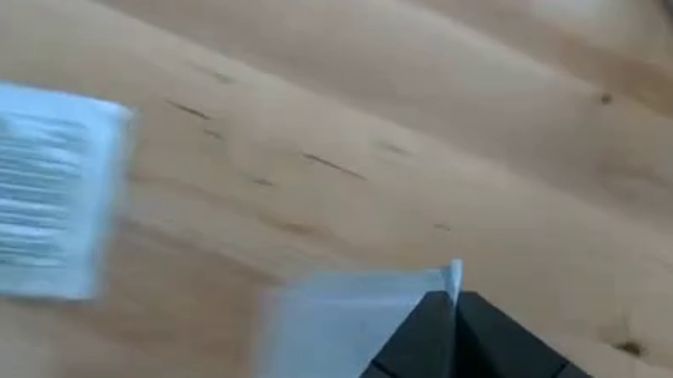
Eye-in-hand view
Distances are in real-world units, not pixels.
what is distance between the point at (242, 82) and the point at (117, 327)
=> 84 mm
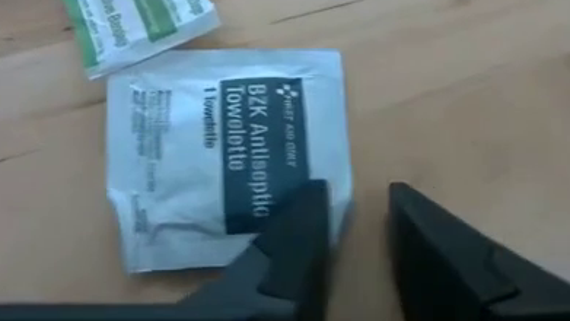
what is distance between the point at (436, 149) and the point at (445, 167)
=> 4 mm
